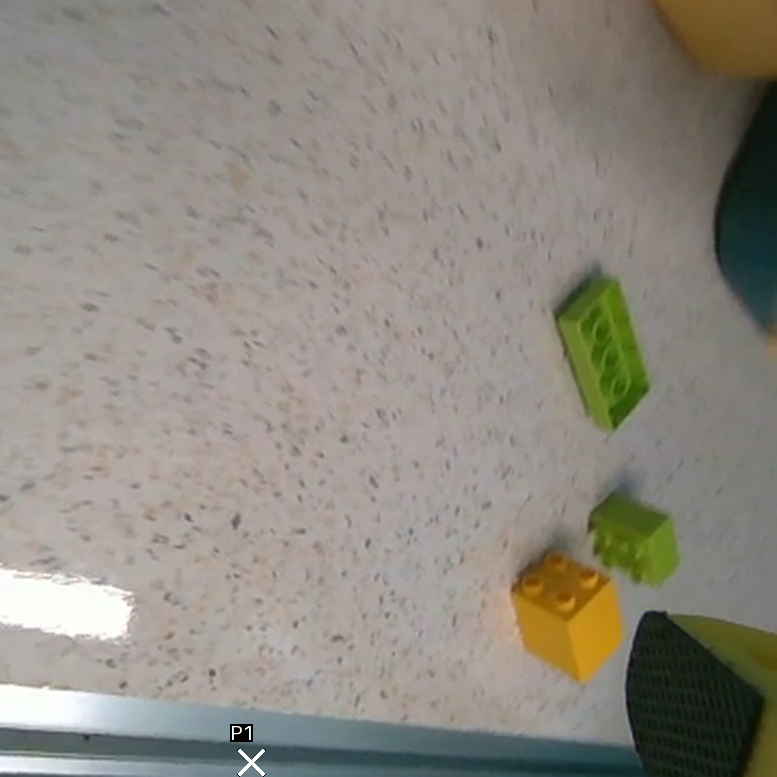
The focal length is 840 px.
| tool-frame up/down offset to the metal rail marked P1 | 20.8 cm down. |
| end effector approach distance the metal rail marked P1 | 14.0 cm. |
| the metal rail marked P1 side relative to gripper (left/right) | Left. |
